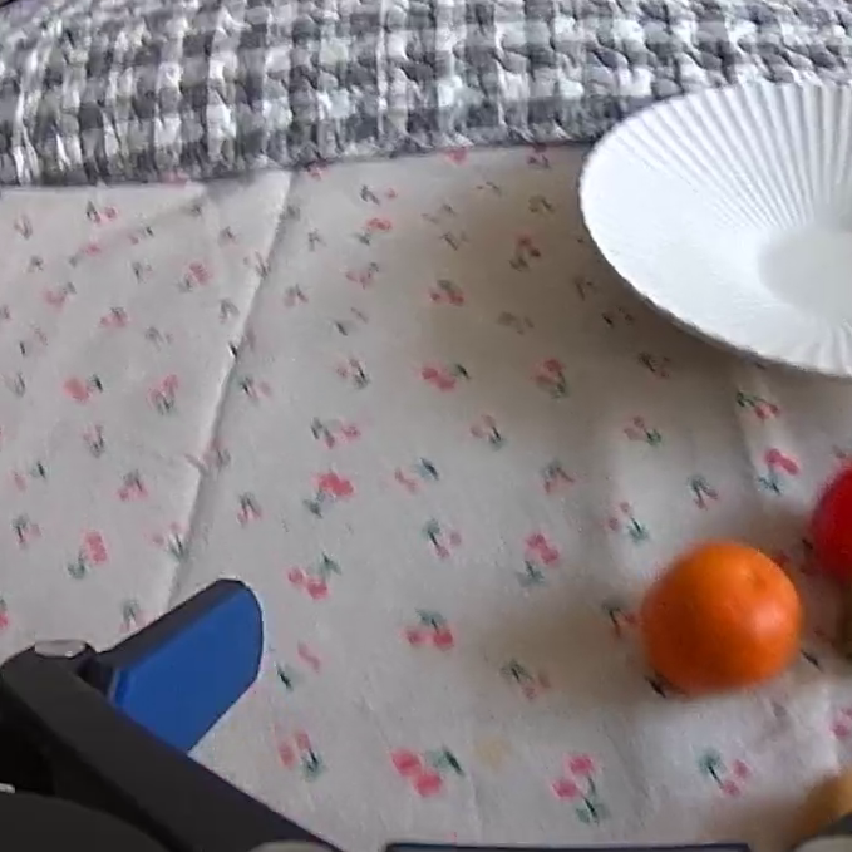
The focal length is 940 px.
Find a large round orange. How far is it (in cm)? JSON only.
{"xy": [719, 616], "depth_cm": 23.4}
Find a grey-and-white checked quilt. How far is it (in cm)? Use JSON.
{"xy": [392, 5], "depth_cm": 48.1}
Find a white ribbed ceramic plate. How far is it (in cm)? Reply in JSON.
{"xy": [838, 231], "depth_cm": 40.7}
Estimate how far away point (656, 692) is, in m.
0.250
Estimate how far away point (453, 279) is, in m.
0.393
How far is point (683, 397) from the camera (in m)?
0.334
